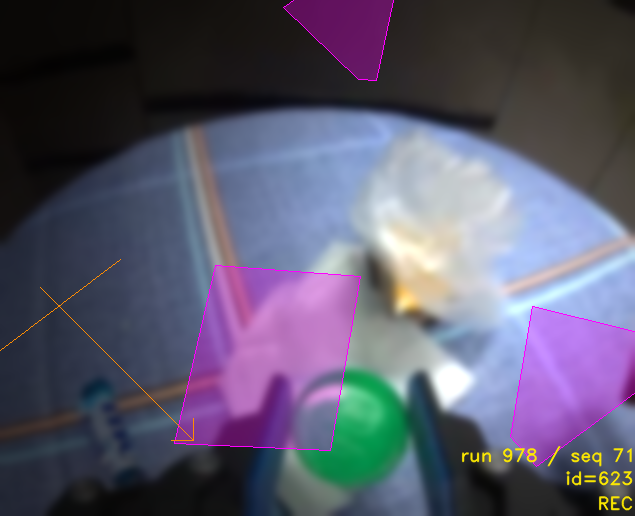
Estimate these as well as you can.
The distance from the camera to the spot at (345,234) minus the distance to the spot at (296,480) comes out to 0.100 metres.
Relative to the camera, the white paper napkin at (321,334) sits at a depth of 0.184 metres.
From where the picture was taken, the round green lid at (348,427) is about 0.114 metres away.
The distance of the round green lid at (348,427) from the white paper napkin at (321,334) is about 0.072 metres.
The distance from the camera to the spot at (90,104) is 0.666 metres.
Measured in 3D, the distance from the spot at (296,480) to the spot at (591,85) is 0.842 metres.
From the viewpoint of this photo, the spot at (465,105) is 0.692 metres away.
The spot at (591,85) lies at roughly 0.616 metres from the camera.
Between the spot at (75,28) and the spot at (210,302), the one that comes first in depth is the spot at (210,302).
